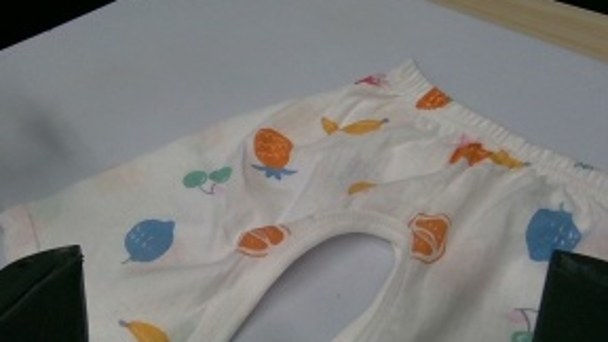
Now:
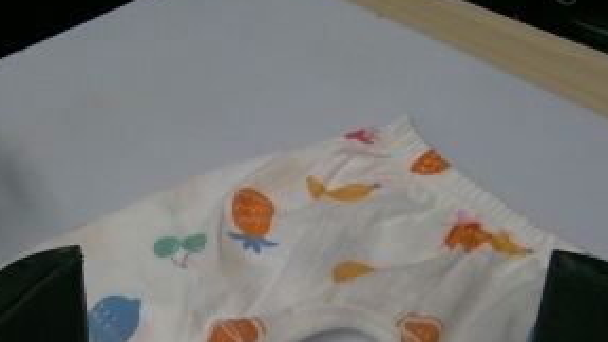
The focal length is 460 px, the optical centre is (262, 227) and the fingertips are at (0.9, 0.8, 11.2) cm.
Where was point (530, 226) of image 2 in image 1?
[527, 145]
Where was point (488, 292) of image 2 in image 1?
[490, 197]
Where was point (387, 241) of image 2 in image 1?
[397, 163]
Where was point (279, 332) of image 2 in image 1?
[303, 233]
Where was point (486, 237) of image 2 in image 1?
[487, 154]
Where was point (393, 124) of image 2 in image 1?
[399, 67]
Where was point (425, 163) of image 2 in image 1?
[429, 100]
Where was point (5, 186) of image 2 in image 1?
[42, 140]
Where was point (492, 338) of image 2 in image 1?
[495, 230]
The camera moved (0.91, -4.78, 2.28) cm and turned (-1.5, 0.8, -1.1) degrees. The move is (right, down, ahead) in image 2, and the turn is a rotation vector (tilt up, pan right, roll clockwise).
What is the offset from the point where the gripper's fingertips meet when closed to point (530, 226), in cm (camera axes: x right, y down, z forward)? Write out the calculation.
Match in image 1: (527, 145)
Lens distortion: small
Without the rotation = (527, 145) rotated by (1.5, -0.8, 1.1) degrees = (521, 138)
Disparity in y = 138 - 226 = -88 px
Pixels from centre = 138 - 227 = -89 px
Depth = (focal length * move down - pixels from centre * move ahead) / disparity = (460 * (-4.78) - (-89) * 2.28) / (-88) = (-2198.8 - (-202.92)) / (-88) = -1995.88 / (-88) = 22.7 cm
Right of the camera: about 13.4 cm
Down from the camera: about 0.0 cm
Offset = (right, down, depth) - fingertips = (13.4, 0.0, 22.7) - (0.9, 0.8, 11.2) = (12.5, -0.8, 11.5) cm
Between the fingers? no
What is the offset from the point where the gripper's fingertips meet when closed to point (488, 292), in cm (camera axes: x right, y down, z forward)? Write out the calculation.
Match in image 1: (490, 197)
Lens distortion: small
Without the rotation = (490, 197) rotated by (1.5, -0.8, 1.1) degrees = (483, 189)
Disparity in y = 189 - 292 = -103 px
Pixels from centre = 189 - 227 = -38 px
Depth = (focal length * move down - pixels from centre * move ahead) / disparity = (460 * (-4.78) - (-38) * 2.28) / (-103) = (-2198.8 - (-86.64)) / (-103) = -2112.16 / (-103) = 20.5 cm
Right of the camera = (x - centre x) * depth / focal length = (488 - 262) * 20.5 / 460 = 10.1 cm
Down from the camera = (y - centre y) * depth / focal length = (292 - 227) * 20.5 / 460 = 2.9 cm
Offset = (right, down, depth) - fingertips = (10.1, 2.9, 20.5) - (0.9, 0.8, 11.2) = (9.2, 2.1, 9.3) cm
Between the fingers? no
